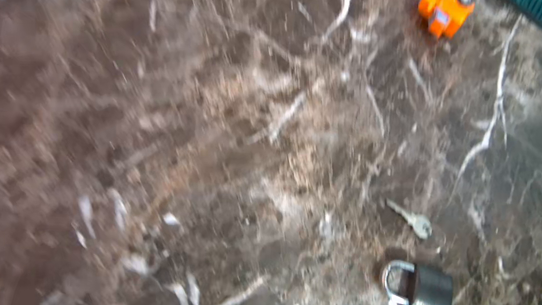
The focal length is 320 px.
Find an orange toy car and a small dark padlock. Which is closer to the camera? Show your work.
Orange toy car: pixel (444, 8), depth: about 27.6 cm
Small dark padlock: pixel (429, 284), depth: about 21.6 cm
Comparison: 21.6 < 27.6
Closer: small dark padlock
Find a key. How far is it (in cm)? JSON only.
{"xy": [420, 223], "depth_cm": 23.8}
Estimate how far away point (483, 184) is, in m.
0.26
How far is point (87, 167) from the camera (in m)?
0.20
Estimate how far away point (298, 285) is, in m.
0.21
